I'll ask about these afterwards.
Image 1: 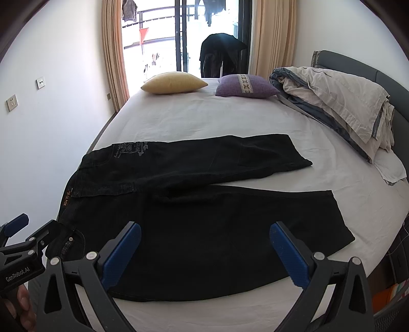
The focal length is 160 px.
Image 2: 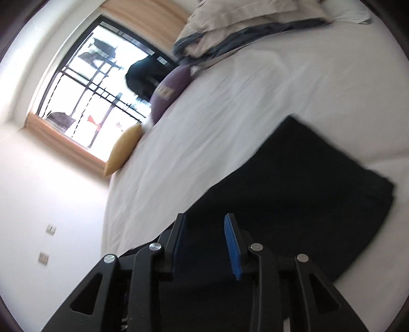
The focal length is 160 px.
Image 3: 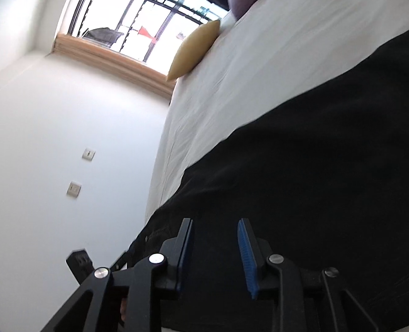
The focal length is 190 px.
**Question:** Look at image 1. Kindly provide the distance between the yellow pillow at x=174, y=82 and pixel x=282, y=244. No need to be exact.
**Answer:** 937 millimeters.

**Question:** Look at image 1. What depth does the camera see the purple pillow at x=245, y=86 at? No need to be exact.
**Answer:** 794 millimeters.

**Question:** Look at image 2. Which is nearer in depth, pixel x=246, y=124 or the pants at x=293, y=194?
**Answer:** The pants at x=293, y=194.

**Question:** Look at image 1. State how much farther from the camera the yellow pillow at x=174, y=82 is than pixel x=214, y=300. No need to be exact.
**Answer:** 598 millimeters.

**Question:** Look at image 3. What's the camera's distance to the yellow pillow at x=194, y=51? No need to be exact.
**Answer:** 748 millimeters.

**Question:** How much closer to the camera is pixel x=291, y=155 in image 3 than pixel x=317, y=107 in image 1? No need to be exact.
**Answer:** 483 millimeters.

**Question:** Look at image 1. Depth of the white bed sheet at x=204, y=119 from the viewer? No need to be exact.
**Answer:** 577 millimeters.

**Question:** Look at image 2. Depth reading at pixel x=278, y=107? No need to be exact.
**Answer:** 231 millimeters.

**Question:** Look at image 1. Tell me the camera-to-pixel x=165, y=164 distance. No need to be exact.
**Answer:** 366 millimeters.

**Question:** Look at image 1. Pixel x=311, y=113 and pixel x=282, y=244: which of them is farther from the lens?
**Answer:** Pixel x=311, y=113.

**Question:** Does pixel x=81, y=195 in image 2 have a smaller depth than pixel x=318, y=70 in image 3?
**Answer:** No.

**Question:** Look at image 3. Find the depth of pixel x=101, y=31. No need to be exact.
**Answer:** 2043 millimeters.

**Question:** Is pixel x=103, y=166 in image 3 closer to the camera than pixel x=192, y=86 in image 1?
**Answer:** No.

